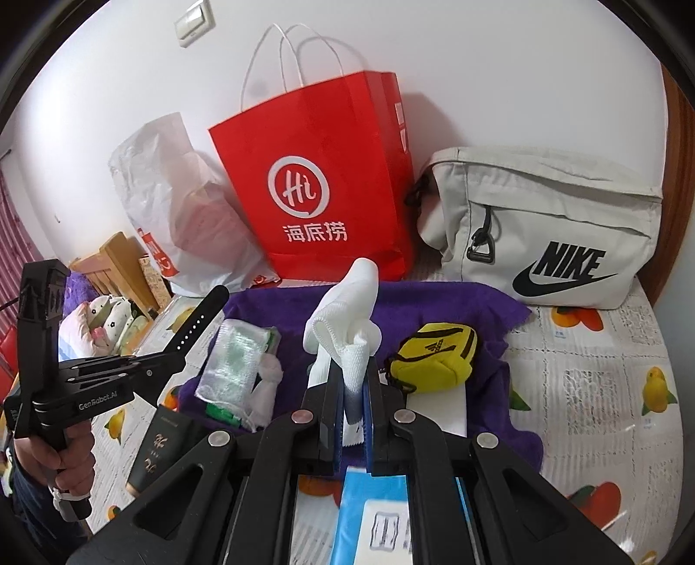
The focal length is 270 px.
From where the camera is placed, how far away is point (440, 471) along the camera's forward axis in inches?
2.05

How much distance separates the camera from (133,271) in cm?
72.4

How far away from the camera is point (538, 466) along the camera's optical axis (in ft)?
0.509

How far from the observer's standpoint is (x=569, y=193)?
0.201m

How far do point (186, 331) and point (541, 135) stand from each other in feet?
1.608

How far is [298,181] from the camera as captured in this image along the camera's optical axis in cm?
29.5

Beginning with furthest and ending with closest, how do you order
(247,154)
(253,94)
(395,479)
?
(253,94)
(247,154)
(395,479)

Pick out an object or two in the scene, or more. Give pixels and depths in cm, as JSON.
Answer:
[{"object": "purple towel", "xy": [456, 300], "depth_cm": 29.3}, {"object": "white glove", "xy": [348, 313], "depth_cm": 11.7}, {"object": "yellow pouch", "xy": [435, 357], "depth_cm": 19.3}]

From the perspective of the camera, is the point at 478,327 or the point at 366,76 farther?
the point at 478,327

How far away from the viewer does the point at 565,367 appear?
0.712 ft

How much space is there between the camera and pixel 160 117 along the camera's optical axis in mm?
240

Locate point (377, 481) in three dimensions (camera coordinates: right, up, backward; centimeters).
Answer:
(1.6, -12.5, -14.8)

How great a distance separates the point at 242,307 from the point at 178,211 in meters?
0.174

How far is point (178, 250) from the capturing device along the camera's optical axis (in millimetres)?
338

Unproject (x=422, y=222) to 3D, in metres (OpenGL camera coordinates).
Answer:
(0.088, 0.093, -0.324)

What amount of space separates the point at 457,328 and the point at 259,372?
0.703 feet

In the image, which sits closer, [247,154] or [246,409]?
[246,409]

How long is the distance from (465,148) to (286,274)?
1.086 ft
